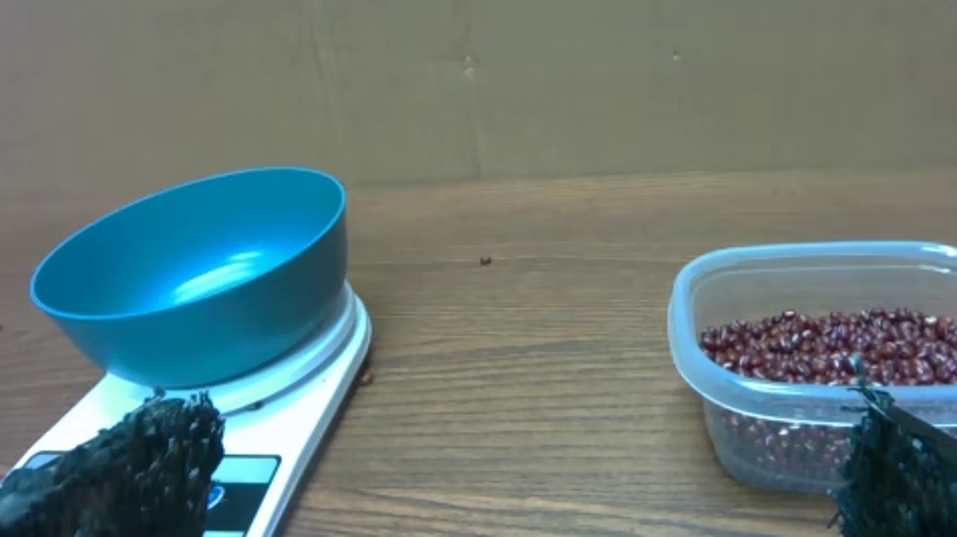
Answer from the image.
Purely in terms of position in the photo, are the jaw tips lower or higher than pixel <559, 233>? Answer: lower
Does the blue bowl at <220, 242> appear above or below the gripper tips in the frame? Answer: above
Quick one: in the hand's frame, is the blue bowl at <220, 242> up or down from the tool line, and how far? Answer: 14.3 centimeters down
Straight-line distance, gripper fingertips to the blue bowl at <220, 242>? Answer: 41.3 centimeters
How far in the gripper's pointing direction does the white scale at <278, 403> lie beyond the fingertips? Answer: 19.8 centimeters
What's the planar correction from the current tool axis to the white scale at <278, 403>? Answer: 14.1 centimeters left / 17.4 centimeters down
